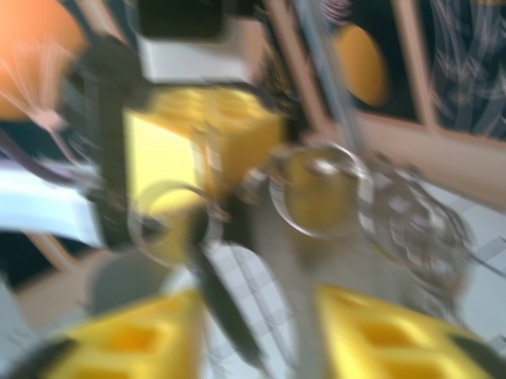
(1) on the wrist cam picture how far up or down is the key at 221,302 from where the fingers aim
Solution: up 0.3 in
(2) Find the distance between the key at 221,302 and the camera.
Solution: 3.3 in
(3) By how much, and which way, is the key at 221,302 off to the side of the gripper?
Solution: left 0.4 in
